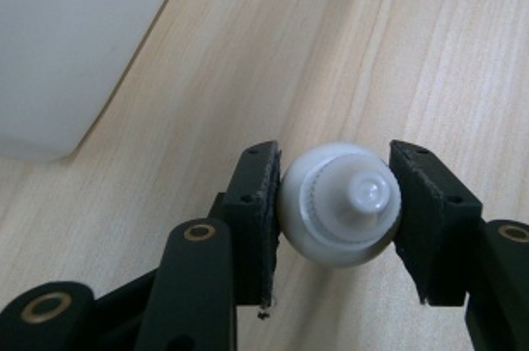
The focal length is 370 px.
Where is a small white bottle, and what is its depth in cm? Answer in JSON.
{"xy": [338, 205], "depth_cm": 7.9}
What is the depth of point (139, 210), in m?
0.137
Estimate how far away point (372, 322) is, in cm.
13.3
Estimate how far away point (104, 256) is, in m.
0.134
